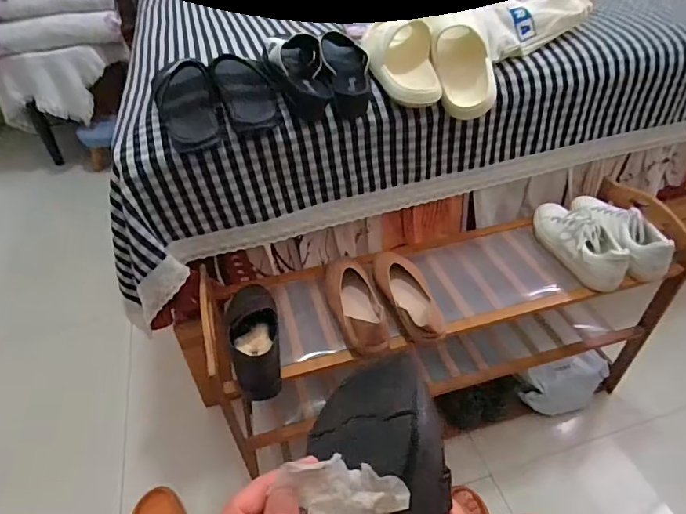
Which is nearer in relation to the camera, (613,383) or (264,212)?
(264,212)

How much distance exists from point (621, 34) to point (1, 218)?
7.123ft

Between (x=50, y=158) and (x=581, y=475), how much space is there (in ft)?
8.032

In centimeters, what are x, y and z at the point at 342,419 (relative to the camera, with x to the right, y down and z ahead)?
(-0.1, 12.5, 34.5)

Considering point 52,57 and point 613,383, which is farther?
point 52,57

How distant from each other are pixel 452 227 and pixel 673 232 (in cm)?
41.4

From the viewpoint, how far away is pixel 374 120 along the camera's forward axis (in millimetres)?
795

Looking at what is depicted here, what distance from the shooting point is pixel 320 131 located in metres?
0.773

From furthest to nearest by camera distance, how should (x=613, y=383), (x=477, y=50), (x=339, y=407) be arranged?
(x=613, y=383)
(x=477, y=50)
(x=339, y=407)

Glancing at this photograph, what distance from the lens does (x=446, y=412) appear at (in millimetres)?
1031

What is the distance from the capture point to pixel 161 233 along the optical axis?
2.573ft

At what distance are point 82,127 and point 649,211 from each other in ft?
6.955

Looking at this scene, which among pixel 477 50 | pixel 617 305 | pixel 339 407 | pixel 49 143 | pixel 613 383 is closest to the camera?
pixel 339 407

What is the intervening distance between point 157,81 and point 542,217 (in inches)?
30.98

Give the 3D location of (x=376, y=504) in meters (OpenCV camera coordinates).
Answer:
(0.020, 0.146, 0.264)

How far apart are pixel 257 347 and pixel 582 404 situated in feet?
2.666

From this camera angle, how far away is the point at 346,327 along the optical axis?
75.3cm

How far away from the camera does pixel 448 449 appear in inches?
39.42

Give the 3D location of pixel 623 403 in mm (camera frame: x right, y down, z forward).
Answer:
(690, 362, 1120)

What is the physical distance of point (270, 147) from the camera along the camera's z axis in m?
0.761

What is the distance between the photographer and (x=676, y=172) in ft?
3.757

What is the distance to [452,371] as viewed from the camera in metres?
0.924

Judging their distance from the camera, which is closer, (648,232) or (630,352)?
(648,232)
